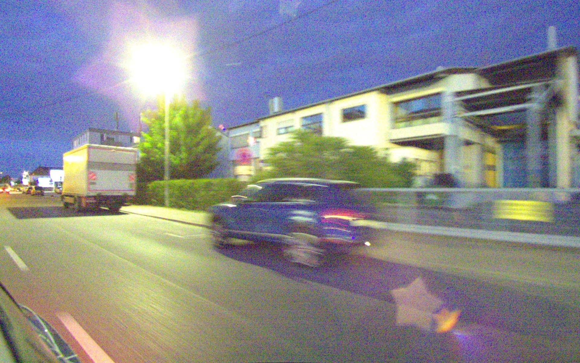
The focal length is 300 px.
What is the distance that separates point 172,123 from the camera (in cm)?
2331

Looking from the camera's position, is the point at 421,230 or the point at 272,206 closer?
the point at 272,206

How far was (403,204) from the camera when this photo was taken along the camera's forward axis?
9408mm

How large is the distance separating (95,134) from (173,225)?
205ft

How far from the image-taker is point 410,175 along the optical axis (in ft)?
65.7

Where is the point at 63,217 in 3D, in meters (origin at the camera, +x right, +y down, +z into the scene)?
(-10.46, 1.71, 14.23)

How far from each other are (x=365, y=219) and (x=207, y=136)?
2164 cm

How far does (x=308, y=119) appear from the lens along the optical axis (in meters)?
28.8

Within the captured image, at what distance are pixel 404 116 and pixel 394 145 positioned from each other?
7.98 ft

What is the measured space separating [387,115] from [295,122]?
8565 millimetres

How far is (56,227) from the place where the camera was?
10.6m

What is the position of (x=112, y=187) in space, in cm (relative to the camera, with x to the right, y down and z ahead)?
(-1004, 39, 1754)

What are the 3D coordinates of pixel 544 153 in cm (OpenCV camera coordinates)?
(2213, -220, 2573)

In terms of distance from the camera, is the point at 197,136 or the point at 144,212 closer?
the point at 144,212

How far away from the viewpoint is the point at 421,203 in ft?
29.4

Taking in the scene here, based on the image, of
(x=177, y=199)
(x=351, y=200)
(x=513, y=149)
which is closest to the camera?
(x=351, y=200)

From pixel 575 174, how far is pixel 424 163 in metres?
13.3

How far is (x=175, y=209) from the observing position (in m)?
19.2

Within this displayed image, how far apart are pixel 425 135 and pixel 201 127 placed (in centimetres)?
1700

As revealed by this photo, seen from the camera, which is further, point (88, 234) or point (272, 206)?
point (88, 234)

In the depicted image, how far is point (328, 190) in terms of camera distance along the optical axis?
5.77 meters

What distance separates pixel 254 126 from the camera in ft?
117

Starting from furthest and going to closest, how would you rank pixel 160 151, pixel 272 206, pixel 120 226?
1. pixel 160 151
2. pixel 120 226
3. pixel 272 206
